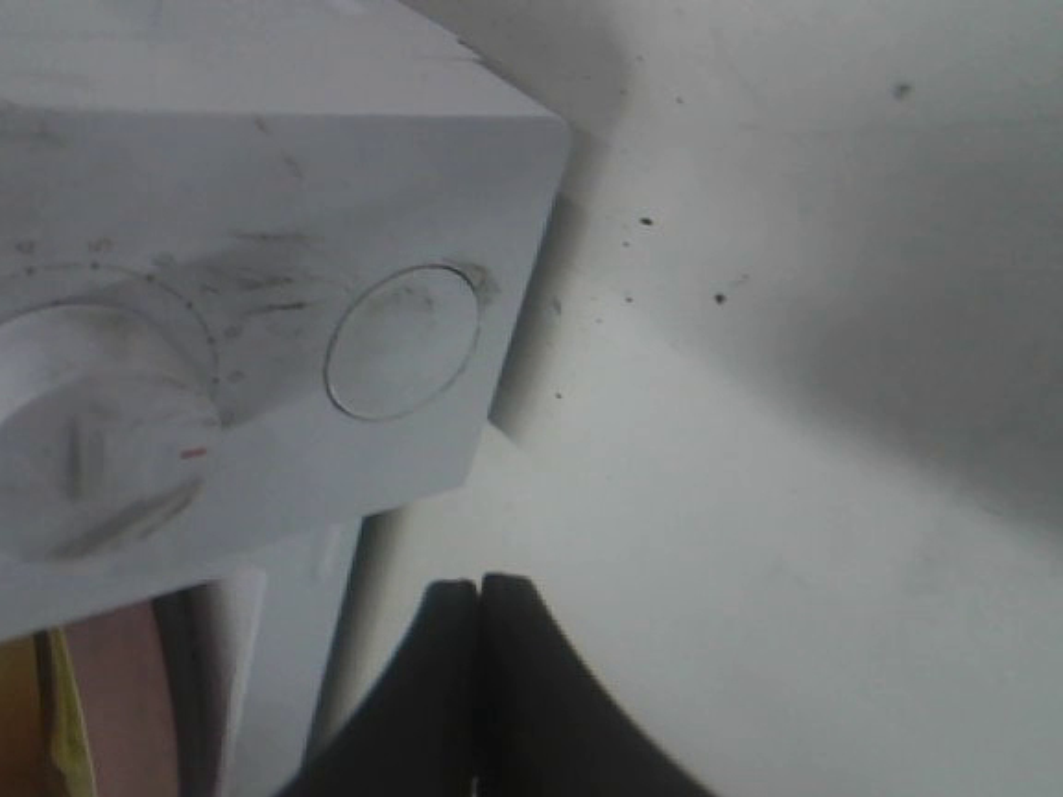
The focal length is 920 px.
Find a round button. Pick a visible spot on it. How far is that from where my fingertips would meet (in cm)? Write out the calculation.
Where the fingertips would meet: pixel (472, 645), depth ≈ 12.0 cm
Round button: pixel (72, 428), depth ≈ 13.0 cm
Forward = object depth - fingertip depth = 13.0 - 12.0 = 1.0 cm
Right of the fingertips ≈ -5.6 cm
Down from the fingertips ≈ -2.8 cm
Total distance = √(forward² + right² + down²) = √(1.0² + (-5.6)² + (-2.8)²) = 6.3 cm
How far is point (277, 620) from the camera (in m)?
0.229
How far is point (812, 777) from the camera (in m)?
0.175
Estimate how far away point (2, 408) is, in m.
0.123
